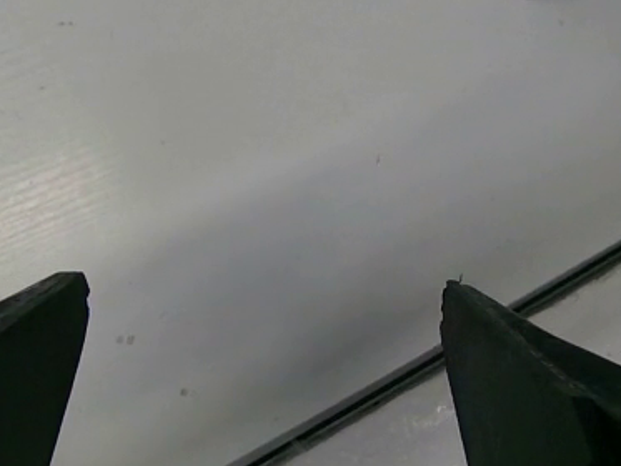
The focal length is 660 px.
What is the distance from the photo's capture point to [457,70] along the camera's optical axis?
14.76 inches

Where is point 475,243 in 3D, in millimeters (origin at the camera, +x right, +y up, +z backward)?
(94, -6, -379)

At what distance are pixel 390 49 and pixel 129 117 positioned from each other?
0.148 meters

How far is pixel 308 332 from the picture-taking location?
352 millimetres

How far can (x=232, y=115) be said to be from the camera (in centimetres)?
33.9

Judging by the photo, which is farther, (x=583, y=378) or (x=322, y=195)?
(x=322, y=195)

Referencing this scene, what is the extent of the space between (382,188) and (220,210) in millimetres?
90

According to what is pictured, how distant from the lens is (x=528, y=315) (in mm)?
388

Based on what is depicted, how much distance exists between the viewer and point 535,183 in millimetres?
390

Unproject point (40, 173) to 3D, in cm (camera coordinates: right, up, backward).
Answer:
(-13.2, 2.9, -31.3)

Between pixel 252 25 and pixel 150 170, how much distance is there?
0.307 feet

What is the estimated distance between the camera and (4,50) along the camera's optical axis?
308mm

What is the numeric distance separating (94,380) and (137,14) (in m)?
0.185

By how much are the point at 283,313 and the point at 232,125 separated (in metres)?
0.103

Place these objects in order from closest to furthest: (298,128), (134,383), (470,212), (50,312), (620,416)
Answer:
(620,416), (50,312), (134,383), (298,128), (470,212)

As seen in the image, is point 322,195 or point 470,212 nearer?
point 322,195

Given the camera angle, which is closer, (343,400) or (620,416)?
(620,416)

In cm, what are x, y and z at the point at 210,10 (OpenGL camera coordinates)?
(-5.2, 11.5, -33.6)

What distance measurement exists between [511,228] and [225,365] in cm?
18.2

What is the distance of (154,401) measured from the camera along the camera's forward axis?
0.330 m

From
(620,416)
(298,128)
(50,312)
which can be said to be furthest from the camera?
(298,128)

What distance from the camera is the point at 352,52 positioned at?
357 millimetres

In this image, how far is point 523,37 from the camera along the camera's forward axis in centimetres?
38.7
